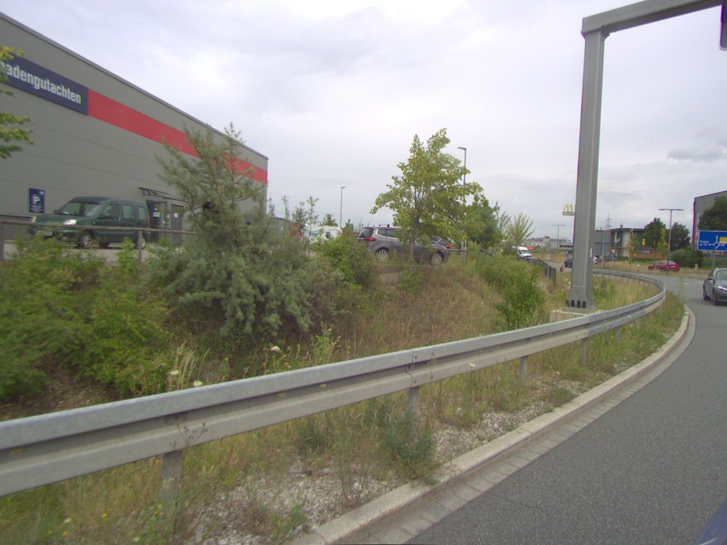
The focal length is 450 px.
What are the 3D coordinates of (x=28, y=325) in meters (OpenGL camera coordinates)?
(-5.00, -0.76, -7.02)

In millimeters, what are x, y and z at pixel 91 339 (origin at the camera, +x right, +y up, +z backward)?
(-4030, -949, -6906)

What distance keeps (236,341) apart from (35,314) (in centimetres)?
314

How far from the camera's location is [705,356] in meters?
7.32

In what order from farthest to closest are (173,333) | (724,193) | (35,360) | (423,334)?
(724,193) > (423,334) > (173,333) > (35,360)

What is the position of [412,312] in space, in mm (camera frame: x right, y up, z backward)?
(1440, -1136, -13189)

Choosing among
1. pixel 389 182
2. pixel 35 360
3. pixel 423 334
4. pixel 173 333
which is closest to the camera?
pixel 35 360

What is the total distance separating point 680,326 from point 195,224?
35.4 feet

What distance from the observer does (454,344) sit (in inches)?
504

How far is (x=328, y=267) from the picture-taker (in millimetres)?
11047

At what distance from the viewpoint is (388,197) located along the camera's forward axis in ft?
49.5

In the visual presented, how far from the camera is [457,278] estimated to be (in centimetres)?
1616

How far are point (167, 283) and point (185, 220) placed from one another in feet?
3.75

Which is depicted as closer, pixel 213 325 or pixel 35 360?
pixel 35 360

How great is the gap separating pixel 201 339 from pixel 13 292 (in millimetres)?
2870

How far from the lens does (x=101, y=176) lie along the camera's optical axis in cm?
1915

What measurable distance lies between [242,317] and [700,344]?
8700 mm

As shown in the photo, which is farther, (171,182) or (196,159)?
(196,159)

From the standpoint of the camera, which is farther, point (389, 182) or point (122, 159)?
point (122, 159)

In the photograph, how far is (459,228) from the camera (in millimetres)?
13746

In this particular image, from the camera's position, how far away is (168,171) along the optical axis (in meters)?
7.70

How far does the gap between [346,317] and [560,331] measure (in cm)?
635

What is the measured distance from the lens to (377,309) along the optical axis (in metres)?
13.1
